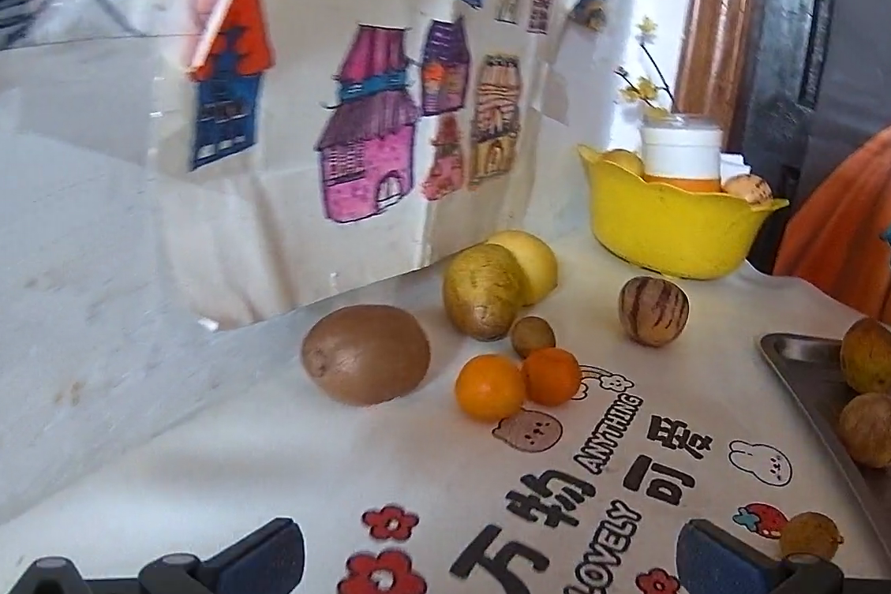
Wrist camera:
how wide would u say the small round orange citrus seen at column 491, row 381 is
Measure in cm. Something like 3.4 centimetres.
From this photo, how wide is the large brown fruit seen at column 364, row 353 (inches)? I'd estimate 2.4 inches.
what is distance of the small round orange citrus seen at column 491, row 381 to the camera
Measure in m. Around 0.283 metres.
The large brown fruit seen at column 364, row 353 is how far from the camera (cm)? Somewhere near 26.5 centimetres.
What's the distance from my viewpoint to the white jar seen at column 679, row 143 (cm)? It's 49.4 centimetres away.
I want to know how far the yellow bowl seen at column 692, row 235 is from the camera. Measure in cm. 49.9 centimetres from the camera.
